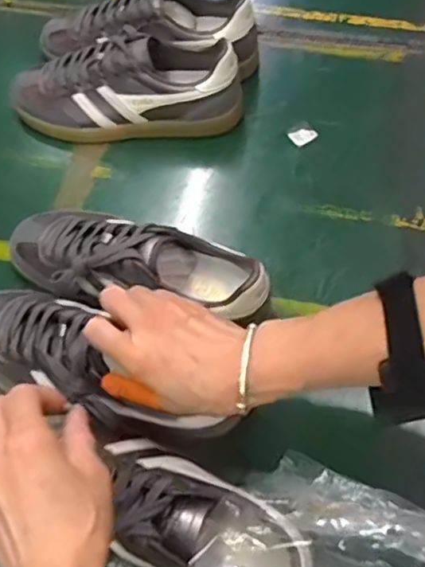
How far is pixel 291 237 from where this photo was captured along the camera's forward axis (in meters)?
0.59

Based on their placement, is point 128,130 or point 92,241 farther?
point 128,130

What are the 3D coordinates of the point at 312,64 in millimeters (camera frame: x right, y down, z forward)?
(119, -261, 699)

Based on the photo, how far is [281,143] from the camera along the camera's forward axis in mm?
649

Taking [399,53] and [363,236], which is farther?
[399,53]

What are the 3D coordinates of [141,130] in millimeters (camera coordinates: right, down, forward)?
(-79, -169, 645)

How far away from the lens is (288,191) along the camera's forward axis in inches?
24.60

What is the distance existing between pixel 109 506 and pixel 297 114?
47.5 cm

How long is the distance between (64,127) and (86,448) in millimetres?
397

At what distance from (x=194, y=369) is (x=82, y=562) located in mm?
136

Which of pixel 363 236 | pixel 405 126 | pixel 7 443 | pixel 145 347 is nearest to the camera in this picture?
pixel 7 443

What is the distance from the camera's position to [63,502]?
12.57 inches

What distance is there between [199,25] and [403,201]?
318 mm

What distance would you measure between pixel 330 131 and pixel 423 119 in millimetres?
101

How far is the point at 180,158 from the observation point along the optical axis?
67.7 centimetres

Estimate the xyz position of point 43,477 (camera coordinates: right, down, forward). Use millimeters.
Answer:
(-91, 104, 322)

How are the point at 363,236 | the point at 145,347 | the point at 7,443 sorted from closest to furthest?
the point at 7,443 < the point at 145,347 < the point at 363,236

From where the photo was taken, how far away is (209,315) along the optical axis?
0.43 meters

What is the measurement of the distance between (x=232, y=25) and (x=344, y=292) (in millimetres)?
306

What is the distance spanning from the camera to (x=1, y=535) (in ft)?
1.06

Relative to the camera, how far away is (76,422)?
38.4 cm

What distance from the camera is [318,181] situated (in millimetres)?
637

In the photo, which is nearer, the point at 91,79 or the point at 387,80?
the point at 91,79
